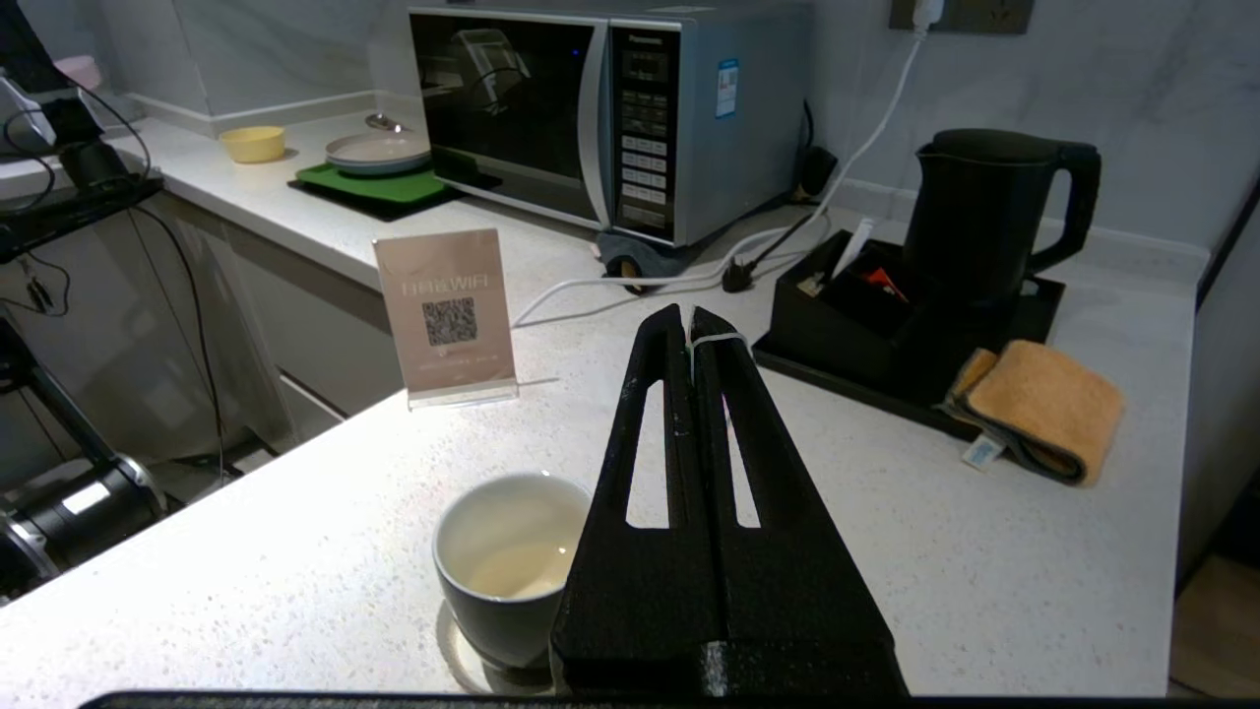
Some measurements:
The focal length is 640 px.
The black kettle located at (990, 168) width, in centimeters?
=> 18.8
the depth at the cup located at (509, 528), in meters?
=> 0.373
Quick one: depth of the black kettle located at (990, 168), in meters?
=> 0.609
